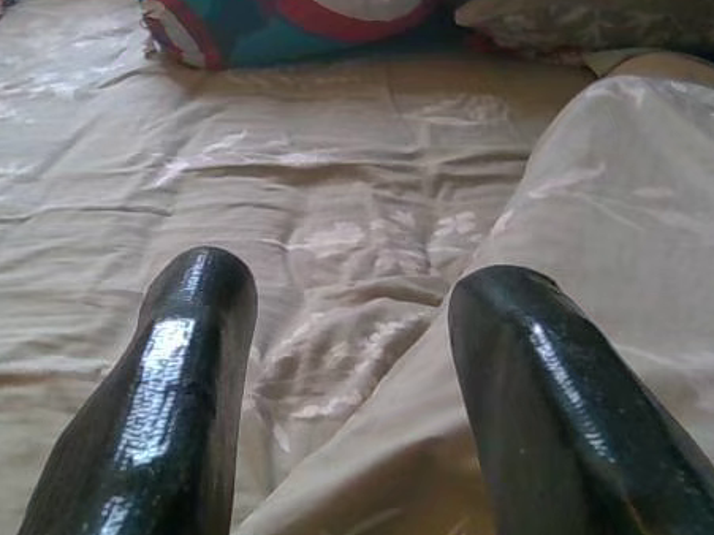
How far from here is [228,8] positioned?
83.7 cm

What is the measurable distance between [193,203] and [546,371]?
24.64 inches

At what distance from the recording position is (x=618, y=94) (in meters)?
0.638

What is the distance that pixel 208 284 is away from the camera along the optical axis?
8.5cm

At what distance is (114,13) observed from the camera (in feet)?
3.521

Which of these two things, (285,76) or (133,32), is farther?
(133,32)

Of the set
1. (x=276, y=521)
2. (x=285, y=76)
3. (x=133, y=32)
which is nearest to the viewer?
(x=276, y=521)

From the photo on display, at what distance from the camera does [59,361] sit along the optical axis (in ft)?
1.587

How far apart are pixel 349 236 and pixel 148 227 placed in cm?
20.3

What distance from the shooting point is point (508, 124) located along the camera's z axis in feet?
2.612

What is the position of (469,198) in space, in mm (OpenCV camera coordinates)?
(119, -73, 685)

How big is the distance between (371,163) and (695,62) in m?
0.452

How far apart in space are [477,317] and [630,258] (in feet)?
1.262

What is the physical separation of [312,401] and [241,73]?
58.1 cm

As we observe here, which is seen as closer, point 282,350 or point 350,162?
point 282,350

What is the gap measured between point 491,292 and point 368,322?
1.425 feet

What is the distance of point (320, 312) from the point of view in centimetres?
53.9

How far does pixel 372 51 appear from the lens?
3.098 feet

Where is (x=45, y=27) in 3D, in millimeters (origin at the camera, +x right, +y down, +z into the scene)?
(-521, -402, 1017)

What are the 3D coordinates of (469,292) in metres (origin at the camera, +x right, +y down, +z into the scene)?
(0.017, 0.004, 0.101)

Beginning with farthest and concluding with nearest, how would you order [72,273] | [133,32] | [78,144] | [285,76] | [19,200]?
1. [133,32]
2. [285,76]
3. [78,144]
4. [19,200]
5. [72,273]

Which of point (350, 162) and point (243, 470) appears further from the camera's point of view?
point (350, 162)

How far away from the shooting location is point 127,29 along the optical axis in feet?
3.339
